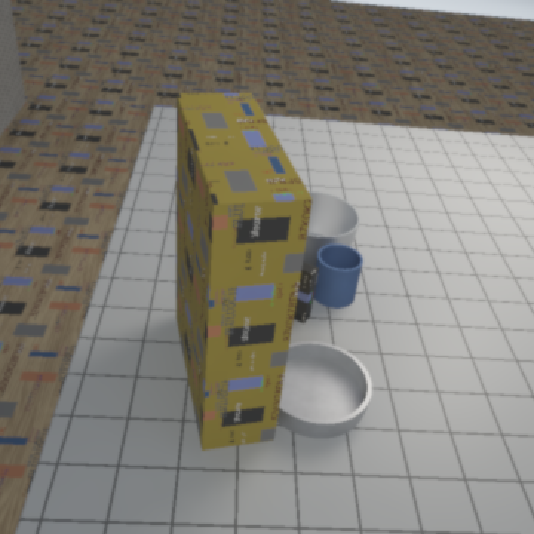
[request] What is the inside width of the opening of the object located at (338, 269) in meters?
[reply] 0.047
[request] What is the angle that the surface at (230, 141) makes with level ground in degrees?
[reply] 0
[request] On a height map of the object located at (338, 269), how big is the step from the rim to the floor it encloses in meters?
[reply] 0.052
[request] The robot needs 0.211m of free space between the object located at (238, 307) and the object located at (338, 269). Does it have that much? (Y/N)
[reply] N
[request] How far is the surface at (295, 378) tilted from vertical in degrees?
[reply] 90
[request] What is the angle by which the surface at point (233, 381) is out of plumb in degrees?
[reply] 0
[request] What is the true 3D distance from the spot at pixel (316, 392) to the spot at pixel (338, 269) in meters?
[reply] 0.147
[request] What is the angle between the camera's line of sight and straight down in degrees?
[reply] 53
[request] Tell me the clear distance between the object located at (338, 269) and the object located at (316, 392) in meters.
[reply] 0.084
